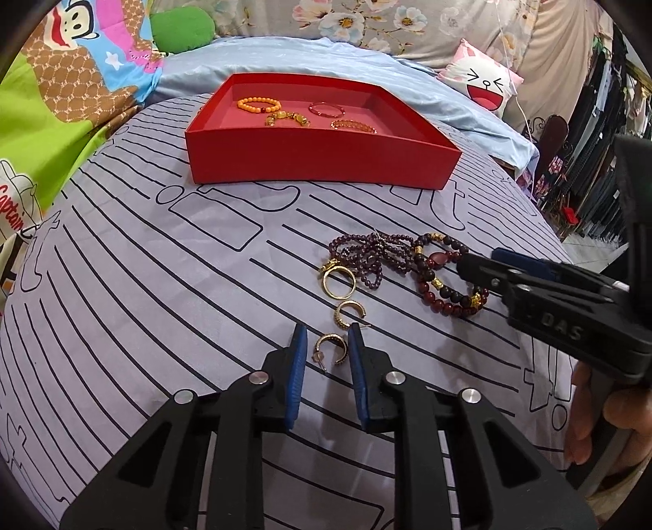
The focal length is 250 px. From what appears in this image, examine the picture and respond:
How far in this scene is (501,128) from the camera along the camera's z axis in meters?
0.555

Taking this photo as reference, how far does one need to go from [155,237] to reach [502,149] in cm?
81.9

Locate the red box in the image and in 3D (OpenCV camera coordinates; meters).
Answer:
(322, 163), at (-0.003, -0.082, 0.190)

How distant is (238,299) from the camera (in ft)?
0.439

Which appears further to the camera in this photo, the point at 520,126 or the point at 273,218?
the point at 520,126

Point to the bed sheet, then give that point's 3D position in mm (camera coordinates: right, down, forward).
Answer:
[163,285], at (-98, 12, 128)

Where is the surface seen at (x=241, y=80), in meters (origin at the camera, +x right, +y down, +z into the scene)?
(-0.128, -0.278, 0.286)

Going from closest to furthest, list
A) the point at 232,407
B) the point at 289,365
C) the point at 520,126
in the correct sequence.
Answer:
the point at 232,407 → the point at 289,365 → the point at 520,126

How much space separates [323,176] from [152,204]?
0.477 feet

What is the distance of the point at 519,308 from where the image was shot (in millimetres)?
85

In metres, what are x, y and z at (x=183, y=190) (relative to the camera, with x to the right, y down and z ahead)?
(-0.118, -0.062, 0.177)

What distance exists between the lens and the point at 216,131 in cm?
14.6

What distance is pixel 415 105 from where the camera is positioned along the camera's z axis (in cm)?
49.2

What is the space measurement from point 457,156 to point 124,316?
0.950 feet

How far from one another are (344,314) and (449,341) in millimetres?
70

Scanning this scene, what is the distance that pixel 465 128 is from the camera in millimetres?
536

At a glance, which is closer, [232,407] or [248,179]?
[232,407]

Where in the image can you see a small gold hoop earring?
(331,347)

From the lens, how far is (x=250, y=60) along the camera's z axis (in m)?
0.420

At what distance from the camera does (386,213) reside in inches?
7.80
